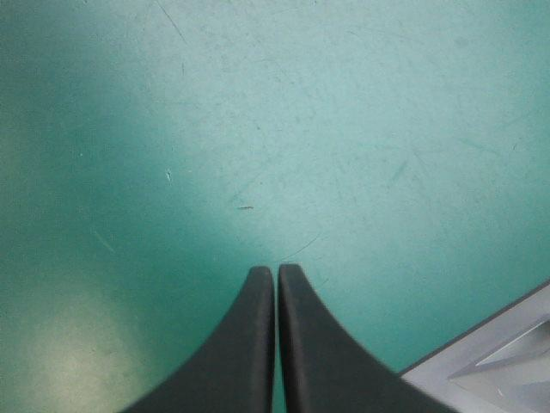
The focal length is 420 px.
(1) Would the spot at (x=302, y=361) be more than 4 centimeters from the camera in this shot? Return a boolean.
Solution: True
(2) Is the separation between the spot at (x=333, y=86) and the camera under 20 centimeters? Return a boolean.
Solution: False
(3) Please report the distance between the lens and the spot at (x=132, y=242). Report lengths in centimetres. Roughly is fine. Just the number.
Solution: 25
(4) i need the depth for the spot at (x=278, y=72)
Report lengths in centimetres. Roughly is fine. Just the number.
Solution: 28
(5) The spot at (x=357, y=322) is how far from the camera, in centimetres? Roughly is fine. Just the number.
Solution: 25
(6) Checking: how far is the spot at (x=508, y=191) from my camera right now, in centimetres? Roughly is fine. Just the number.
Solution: 27
